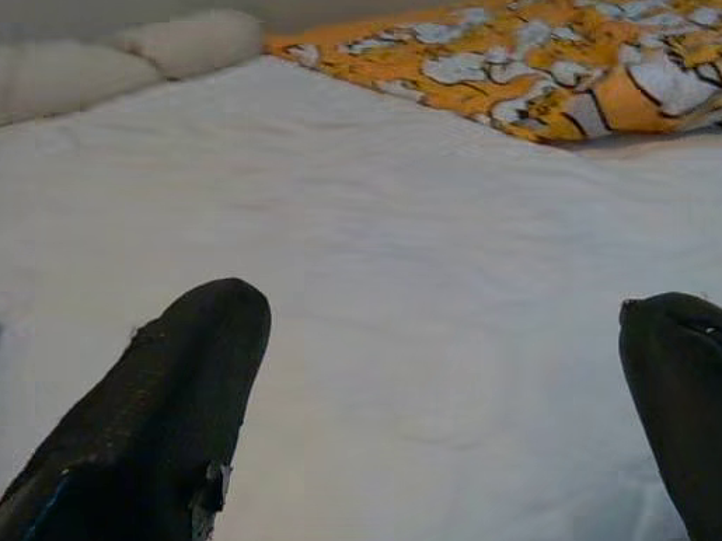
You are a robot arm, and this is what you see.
further back: the point at (368,237) or the point at (25,429) - The point at (368,237)
direct distance the point at (547,39)–the point at (477,279) - 0.790 m
the point at (344,243) depth from viewpoint - 0.589 m
the point at (477,279) observed depth - 0.513 m
depth reading for the point at (547,39) - 1.098 m
depth to the point at (564,524) - 0.357 m
